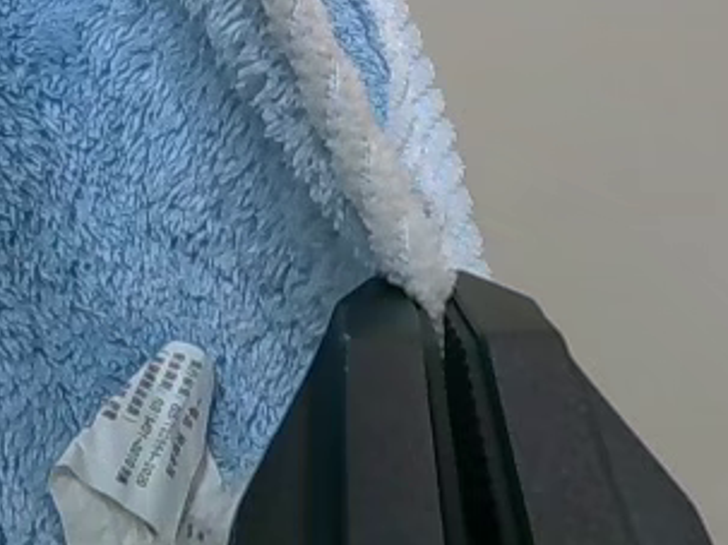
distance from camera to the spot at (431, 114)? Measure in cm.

12.4 cm

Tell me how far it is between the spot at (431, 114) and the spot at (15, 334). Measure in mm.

59 mm

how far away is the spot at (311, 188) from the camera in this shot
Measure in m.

0.096 m

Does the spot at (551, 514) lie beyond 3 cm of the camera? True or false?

true

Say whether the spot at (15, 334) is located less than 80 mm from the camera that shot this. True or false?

false

